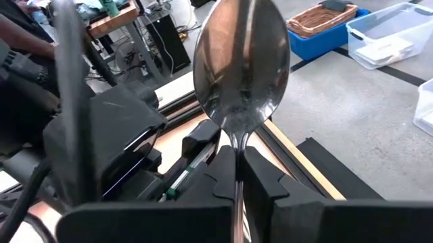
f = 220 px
The tool-frame vertical offset from the gripper line to the spoon at pixel [241, 68] comes out to 4 centimeters up.
